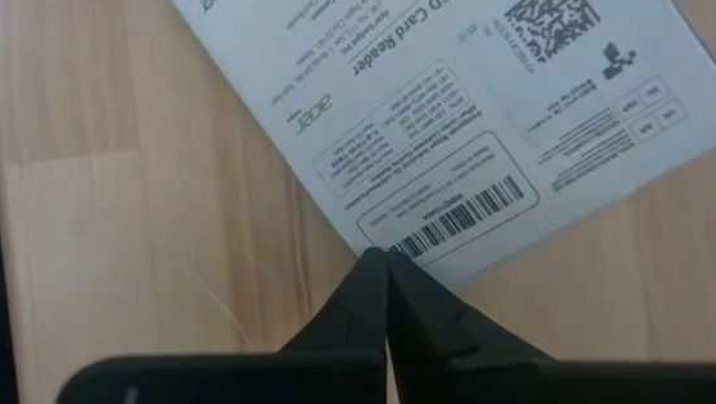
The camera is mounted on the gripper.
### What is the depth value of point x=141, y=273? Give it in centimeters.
About 10.2 centimeters.

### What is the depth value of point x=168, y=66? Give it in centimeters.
About 10.0 centimeters.

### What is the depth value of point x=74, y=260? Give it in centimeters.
About 10.2 centimeters.

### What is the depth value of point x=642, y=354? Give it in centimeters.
About 9.9 centimeters.

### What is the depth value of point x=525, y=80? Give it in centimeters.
About 7.3 centimeters.

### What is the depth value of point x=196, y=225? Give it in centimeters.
About 10.2 centimeters.

